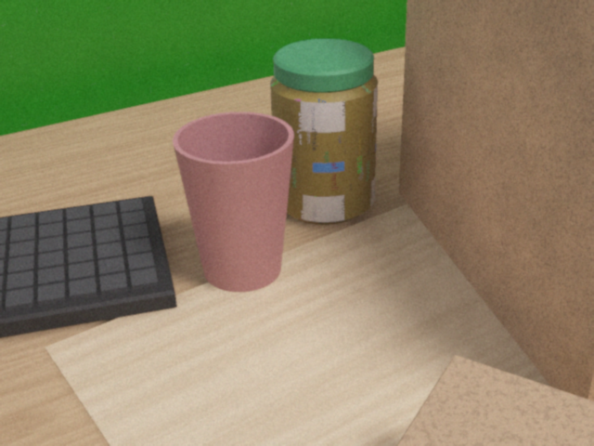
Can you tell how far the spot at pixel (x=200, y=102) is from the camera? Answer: 31.8 inches
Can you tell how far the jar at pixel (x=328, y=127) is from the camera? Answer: 22.0 inches
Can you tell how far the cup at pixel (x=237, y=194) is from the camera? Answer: 19.1 inches
